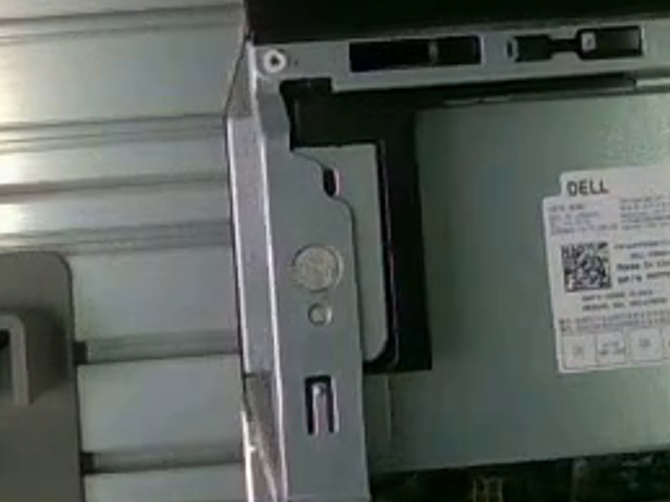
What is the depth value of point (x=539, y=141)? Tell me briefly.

Somewhere near 22.2 centimetres.

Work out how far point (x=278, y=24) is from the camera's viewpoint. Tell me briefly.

Around 20.3 centimetres.

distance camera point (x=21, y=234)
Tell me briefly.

36.3 centimetres or so.

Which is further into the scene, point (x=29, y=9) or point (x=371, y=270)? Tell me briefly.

Point (x=29, y=9) is the more distant one.

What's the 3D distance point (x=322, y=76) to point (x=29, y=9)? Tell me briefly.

I get 19.6 centimetres.

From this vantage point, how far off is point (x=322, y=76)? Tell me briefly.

Depth: 20.6 centimetres.

